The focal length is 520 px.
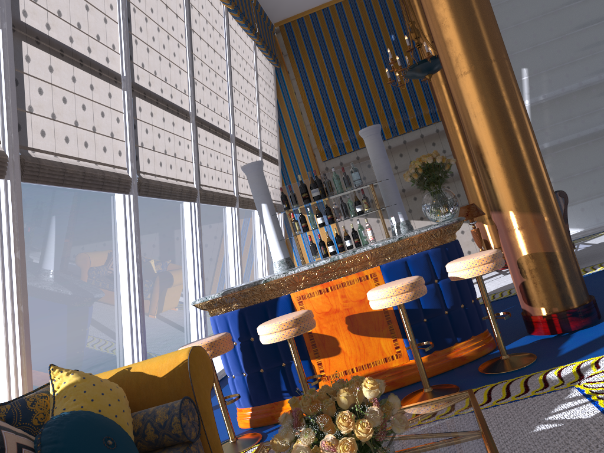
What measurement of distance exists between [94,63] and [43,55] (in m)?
0.65

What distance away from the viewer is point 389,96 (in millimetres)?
10208

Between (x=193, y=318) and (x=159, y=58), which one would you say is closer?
(x=159, y=58)

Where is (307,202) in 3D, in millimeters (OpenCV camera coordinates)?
(-56, -295, 5139)

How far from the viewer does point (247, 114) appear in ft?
28.4

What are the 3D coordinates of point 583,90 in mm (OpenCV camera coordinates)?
(4949, -2597, 9601)

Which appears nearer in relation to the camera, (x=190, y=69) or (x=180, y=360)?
(x=180, y=360)

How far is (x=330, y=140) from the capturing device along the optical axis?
10413 mm

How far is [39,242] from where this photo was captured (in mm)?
22651

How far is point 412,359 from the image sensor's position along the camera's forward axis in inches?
153

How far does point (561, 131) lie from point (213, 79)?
6.47 meters

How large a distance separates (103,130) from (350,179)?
234 centimetres

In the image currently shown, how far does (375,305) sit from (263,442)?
4.20 feet

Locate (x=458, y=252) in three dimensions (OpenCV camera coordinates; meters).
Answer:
(1.13, 0.16, 4.10)

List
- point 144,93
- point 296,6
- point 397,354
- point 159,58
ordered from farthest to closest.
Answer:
point 296,6 > point 159,58 > point 144,93 > point 397,354

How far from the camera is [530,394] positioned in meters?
2.93

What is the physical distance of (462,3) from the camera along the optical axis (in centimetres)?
400

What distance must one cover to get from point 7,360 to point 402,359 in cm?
265

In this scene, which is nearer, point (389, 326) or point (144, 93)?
point (389, 326)

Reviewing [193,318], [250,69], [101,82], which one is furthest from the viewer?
[250,69]

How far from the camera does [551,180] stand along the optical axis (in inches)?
382

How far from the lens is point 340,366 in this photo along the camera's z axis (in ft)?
12.7

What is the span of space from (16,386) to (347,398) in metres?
2.61
